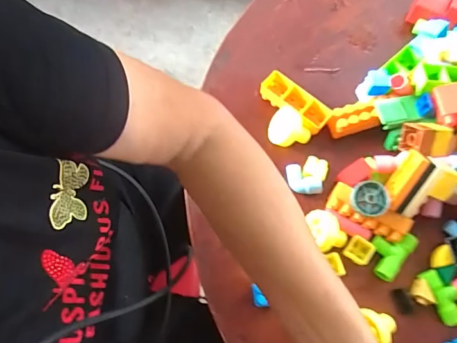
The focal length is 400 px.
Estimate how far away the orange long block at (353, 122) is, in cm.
48.9
